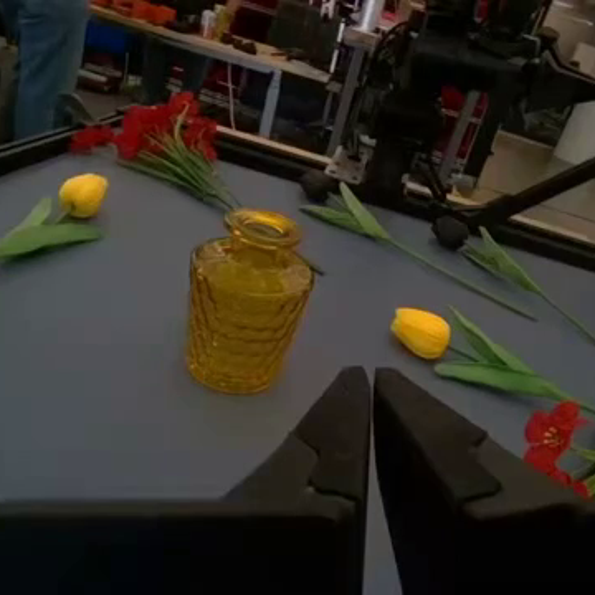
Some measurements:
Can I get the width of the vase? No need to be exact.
Approximately 0.07 m

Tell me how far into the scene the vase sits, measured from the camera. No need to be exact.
Approximately 0.30 m

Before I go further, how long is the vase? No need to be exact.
Approximately 0.11 m

